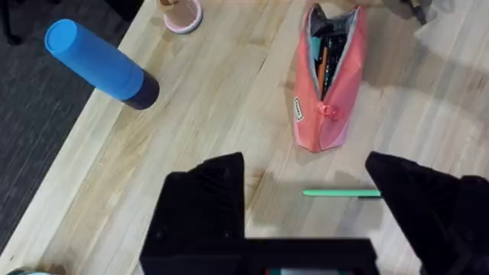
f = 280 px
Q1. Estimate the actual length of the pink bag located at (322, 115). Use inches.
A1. 8.7 in.

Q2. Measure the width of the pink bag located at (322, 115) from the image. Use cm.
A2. 9.5 cm.

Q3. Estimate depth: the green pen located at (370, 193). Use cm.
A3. 42.2 cm.

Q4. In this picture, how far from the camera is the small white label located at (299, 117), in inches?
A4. 17.0 in.

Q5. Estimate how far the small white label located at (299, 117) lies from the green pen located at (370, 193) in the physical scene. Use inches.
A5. 6.2 in.

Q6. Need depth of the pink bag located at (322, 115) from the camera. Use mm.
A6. 380 mm.

